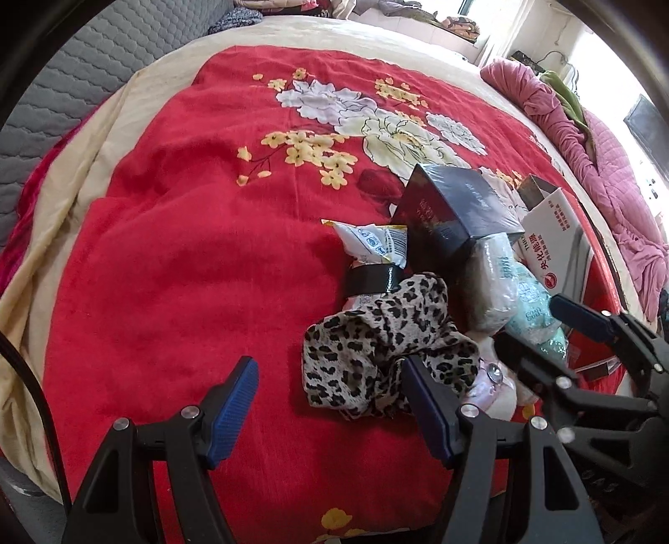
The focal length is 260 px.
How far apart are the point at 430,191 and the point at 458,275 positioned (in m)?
0.06

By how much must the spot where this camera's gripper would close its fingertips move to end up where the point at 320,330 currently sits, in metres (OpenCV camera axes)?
(-0.006, -0.015, 0.001)

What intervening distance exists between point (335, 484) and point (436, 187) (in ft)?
0.65

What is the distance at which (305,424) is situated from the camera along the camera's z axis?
0.420 feet

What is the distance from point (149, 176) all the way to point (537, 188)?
0.47 meters

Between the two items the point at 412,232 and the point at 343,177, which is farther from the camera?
the point at 343,177

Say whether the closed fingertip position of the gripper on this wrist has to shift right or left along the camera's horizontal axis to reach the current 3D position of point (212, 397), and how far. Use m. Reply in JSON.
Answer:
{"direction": "left", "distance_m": 0.045}

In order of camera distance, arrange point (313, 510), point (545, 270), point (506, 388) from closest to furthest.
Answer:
1. point (313, 510)
2. point (506, 388)
3. point (545, 270)

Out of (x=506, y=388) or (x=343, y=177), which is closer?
(x=506, y=388)

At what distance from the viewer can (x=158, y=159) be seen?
6.92 inches

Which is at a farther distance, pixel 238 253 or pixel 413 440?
pixel 238 253

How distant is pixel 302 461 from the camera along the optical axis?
0.12 meters

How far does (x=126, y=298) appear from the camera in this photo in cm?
13.3

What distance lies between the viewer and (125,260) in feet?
0.46

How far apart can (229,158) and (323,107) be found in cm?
17.6

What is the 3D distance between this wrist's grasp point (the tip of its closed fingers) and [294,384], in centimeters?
2.8

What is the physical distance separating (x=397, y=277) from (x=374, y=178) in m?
0.12

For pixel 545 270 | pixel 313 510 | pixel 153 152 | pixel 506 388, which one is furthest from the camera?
pixel 545 270

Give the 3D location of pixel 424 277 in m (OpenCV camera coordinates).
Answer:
(0.053, -0.009, 0.142)

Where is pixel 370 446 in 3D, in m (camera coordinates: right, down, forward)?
(0.022, 0.089, 0.129)

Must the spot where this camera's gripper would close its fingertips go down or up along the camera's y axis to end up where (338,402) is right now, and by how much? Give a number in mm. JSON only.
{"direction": "down", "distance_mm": 19}

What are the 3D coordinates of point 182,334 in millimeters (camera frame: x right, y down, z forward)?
(-90, 25, 135)

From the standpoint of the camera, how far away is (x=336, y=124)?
26.9 centimetres

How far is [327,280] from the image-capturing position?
17.0 centimetres

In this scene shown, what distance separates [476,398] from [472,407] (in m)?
0.07

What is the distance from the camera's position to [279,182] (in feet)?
0.65

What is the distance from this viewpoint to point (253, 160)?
203 mm
